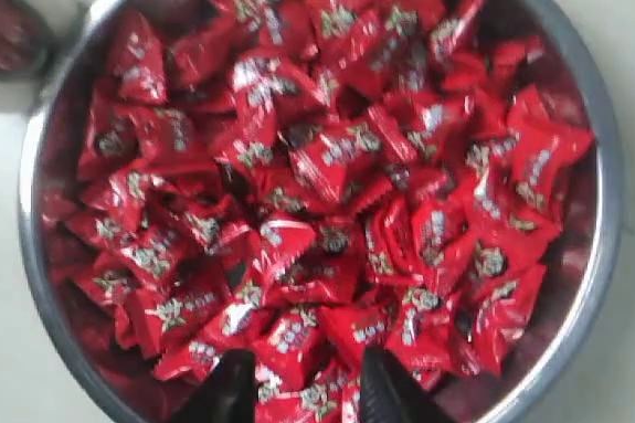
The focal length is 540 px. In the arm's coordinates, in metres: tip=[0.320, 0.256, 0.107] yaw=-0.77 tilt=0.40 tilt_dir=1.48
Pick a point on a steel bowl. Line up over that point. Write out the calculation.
Steel bowl: pixel (487, 403)
Going straight down, the gripper lands at: (369, 308)
Offset right in the image ≈ 0.045 m
Offset up in the image ≈ -0.029 m
Image right, in the arm's axes = (cos(yaw), sin(yaw)) = (cos(-0.77), sin(-0.77)) = (0.718, -0.696)
Image up, in the arm's axes = (-sin(yaw), cos(yaw)) = (0.696, 0.718)
Move = offset right * image right + offset up * image up = 0.045 * (0.718, -0.696) + (-0.029) * (0.696, 0.718) = (0.012, -0.052) m
Target = tip + move = (0.320, 0.256) + (0.012, -0.052) = (0.332, 0.204) m
Distance to move = sqrt(0.012^2 + (-0.052)^2) = 0.053 m
Already lined up (within 0.02 m)? 0.053 >= 0.02, so no
